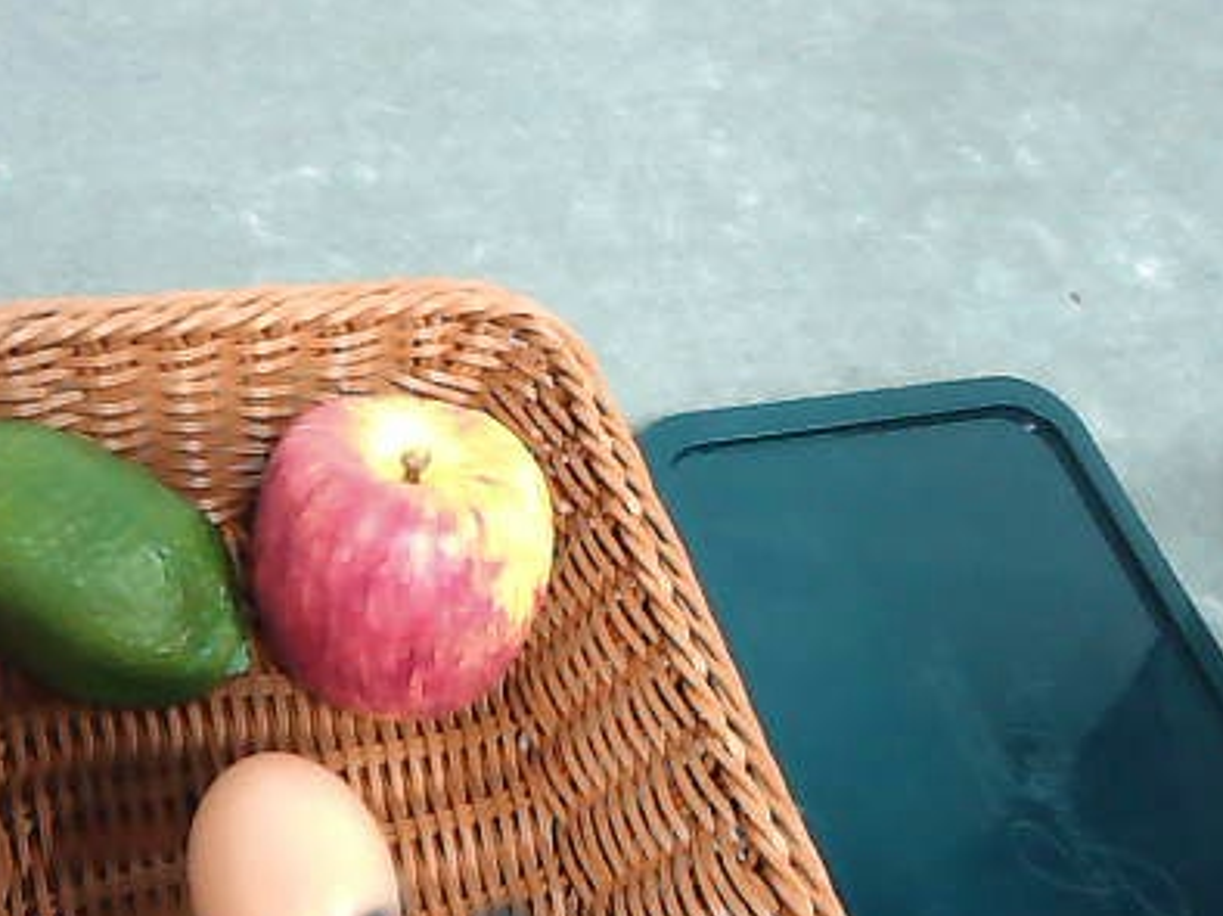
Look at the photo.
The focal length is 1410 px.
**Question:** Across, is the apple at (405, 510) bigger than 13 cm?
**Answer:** no

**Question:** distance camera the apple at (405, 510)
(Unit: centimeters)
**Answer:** 30.3 cm

